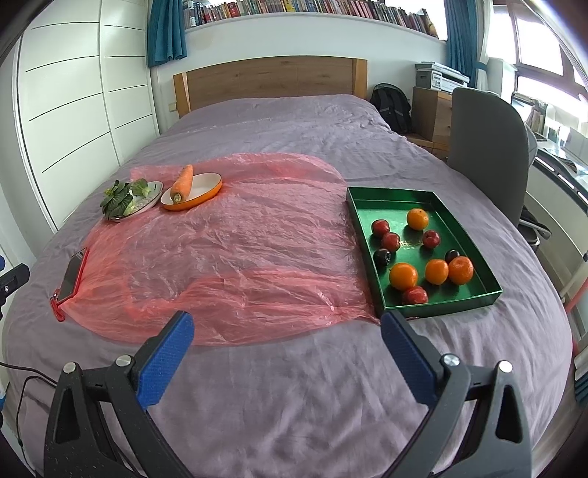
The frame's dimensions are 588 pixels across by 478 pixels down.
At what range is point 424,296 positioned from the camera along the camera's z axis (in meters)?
0.24

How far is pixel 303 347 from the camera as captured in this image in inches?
9.05

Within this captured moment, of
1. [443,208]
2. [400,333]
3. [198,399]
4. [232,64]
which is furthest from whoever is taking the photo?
[232,64]

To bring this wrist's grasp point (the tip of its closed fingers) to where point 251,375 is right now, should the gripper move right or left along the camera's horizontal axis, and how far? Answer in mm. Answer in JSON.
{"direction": "left", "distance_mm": 39}

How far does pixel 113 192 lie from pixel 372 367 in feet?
2.14

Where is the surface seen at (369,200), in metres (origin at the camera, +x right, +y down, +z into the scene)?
(0.178, -0.099, 0.465)

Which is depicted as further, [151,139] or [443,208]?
[151,139]

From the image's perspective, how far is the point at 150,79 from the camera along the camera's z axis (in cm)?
130.4

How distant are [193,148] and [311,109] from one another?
77.7 centimetres

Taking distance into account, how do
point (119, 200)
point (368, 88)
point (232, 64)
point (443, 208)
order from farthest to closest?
point (368, 88)
point (232, 64)
point (119, 200)
point (443, 208)

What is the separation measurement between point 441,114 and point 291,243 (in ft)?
5.54

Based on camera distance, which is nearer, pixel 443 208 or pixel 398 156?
pixel 443 208

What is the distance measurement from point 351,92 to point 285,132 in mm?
996

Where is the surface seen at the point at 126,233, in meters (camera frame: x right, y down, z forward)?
(-0.360, -0.029, 0.414)

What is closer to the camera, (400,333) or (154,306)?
(400,333)

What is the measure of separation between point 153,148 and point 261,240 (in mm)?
1045

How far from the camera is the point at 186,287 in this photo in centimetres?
30.4

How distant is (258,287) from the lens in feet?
0.95

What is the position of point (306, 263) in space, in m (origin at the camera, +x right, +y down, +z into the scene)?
(0.028, 0.025, 0.323)

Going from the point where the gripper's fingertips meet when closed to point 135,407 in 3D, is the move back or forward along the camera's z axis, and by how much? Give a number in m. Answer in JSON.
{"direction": "back", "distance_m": 0.087}

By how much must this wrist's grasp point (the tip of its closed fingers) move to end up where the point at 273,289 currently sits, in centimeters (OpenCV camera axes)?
(-1.8, 1.9, 15.8)

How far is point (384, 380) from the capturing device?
19.0 centimetres

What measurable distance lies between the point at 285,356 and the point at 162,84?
87.11 inches

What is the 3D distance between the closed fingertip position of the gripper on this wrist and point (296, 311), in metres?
0.14

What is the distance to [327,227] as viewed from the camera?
386mm

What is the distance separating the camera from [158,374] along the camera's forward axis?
0.223 feet

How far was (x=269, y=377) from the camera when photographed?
206 millimetres
